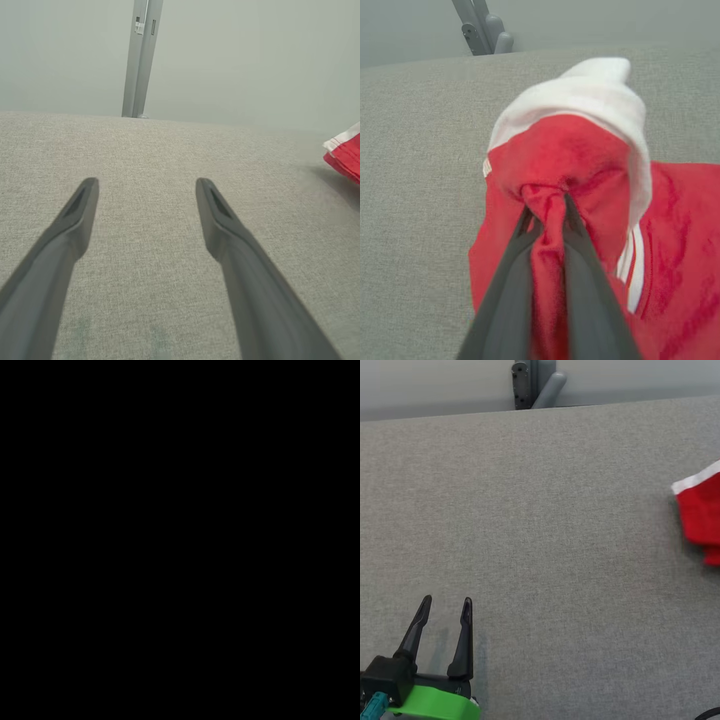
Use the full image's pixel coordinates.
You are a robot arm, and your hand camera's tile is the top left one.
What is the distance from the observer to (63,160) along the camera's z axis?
0.251m

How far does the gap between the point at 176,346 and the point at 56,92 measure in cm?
64.8

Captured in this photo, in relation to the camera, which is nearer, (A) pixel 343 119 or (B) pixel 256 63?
(B) pixel 256 63

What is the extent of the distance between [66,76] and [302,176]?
57.0cm

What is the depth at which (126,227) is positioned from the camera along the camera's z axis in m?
0.204

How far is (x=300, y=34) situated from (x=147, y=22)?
1.433 ft

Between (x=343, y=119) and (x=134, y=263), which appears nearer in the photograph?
(x=134, y=263)

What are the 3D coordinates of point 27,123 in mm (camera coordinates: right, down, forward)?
(-205, -76, 302)

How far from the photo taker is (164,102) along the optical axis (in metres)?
0.733

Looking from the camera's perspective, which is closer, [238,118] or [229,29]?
[229,29]

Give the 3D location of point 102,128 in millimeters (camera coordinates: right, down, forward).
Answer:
(-109, -73, 336)

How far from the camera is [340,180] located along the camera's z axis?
1.238 ft

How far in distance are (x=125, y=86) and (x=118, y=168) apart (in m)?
0.477

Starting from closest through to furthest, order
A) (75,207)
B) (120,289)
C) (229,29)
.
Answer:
(75,207)
(120,289)
(229,29)

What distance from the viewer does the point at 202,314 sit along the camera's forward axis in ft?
0.559

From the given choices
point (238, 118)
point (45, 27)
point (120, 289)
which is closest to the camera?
point (120, 289)

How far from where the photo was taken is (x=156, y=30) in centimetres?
59.7

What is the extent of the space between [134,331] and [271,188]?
227 mm

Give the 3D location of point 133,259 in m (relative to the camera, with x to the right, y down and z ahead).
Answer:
(-0.034, 0.061, 0.183)

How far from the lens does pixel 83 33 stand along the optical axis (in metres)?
0.539

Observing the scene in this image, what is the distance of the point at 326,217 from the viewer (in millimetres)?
295

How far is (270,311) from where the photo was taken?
0.065 metres
